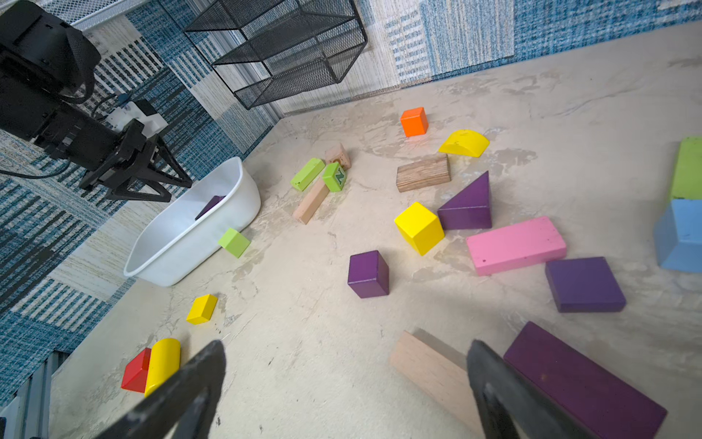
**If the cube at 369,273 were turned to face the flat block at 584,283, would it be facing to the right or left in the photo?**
Right.

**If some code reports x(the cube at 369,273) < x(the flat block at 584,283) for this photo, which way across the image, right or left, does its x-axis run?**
Right.

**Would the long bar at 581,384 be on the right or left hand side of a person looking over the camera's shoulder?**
Right.

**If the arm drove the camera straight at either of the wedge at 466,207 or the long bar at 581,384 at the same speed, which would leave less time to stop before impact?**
The long bar.

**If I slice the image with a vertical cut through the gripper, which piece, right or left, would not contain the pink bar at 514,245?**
Left.

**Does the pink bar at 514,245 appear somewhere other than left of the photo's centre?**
Yes.

